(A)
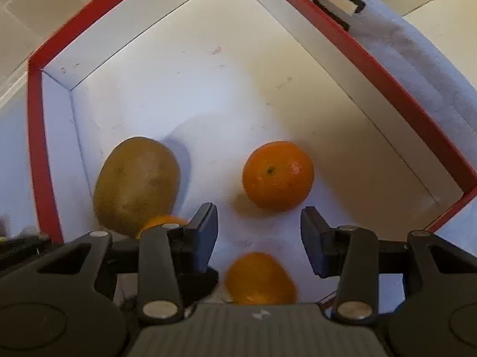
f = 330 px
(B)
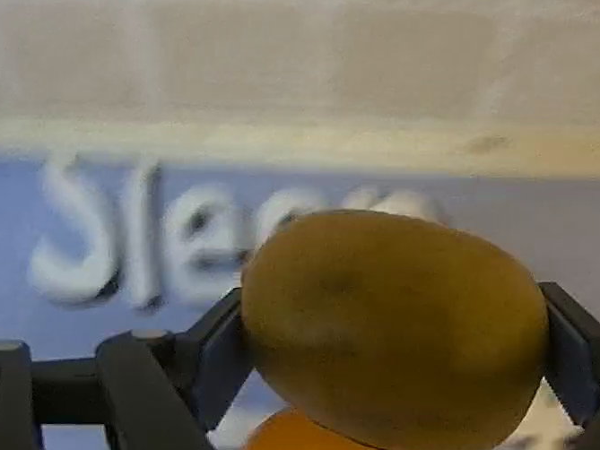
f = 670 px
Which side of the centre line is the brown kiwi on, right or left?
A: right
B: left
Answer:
A
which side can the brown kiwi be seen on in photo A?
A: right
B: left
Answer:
B
